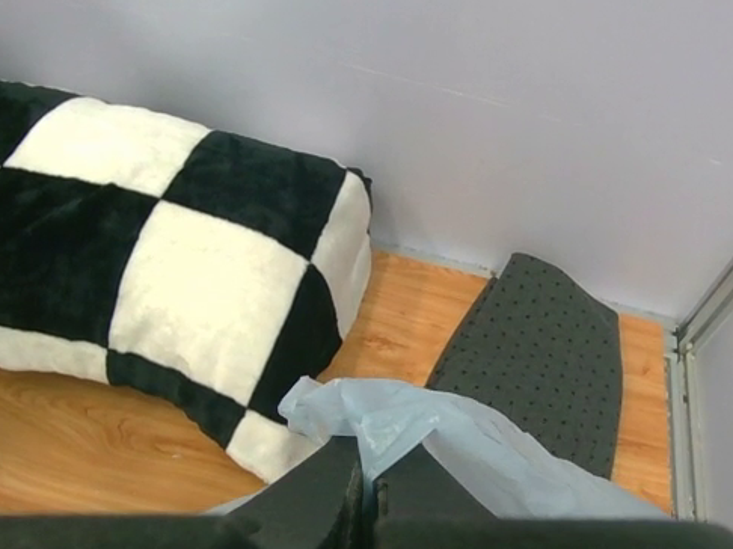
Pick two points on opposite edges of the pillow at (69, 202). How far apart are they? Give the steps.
True size ≈ 27.9 cm
Endpoints: (15, 369), (103, 102)
Apparent size = √((103 - 15)² + (369 - 102)²) = 281 px
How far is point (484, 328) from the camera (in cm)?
77.1
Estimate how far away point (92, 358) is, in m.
0.602
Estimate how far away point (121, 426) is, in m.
0.666
